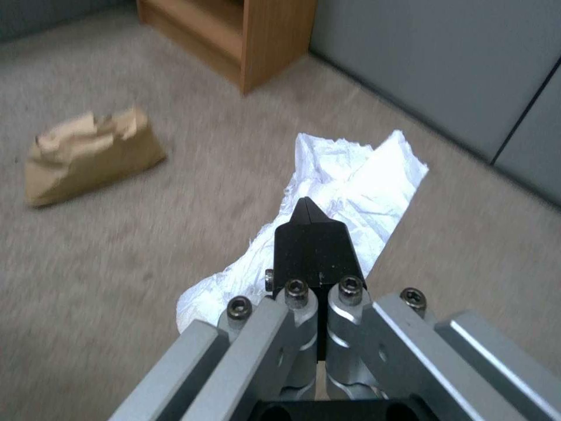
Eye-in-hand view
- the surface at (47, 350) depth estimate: 32 cm
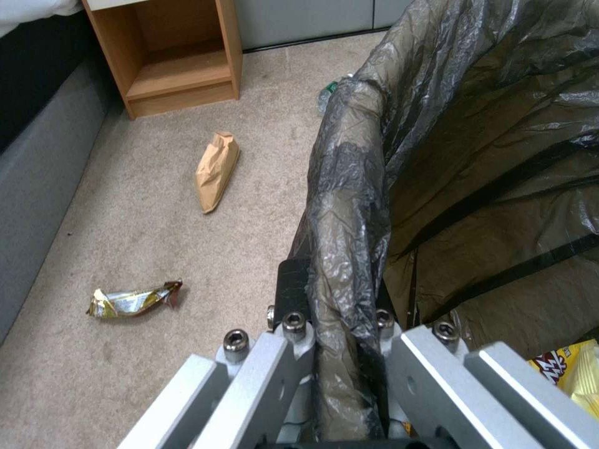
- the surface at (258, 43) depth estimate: 124 cm
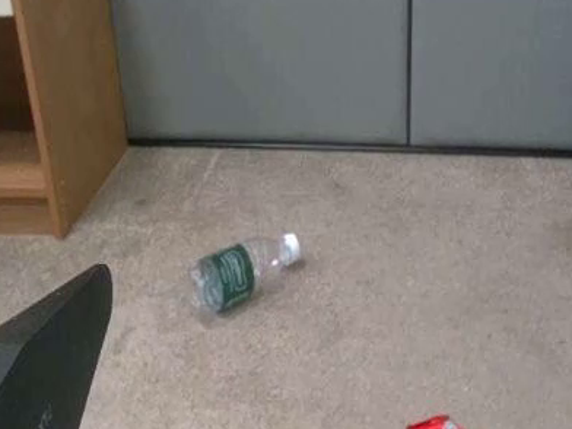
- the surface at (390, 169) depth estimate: 124 cm
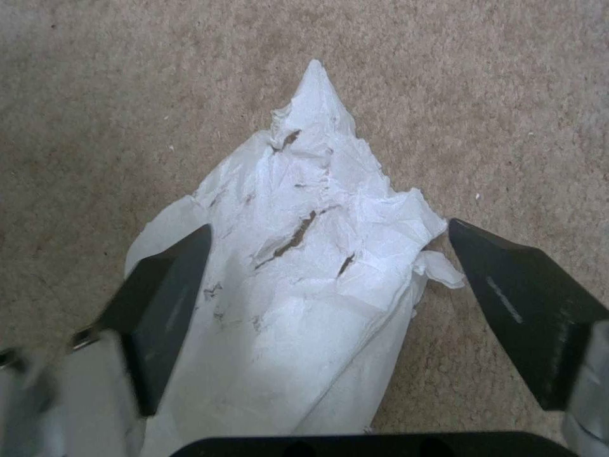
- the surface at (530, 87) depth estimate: 16 cm
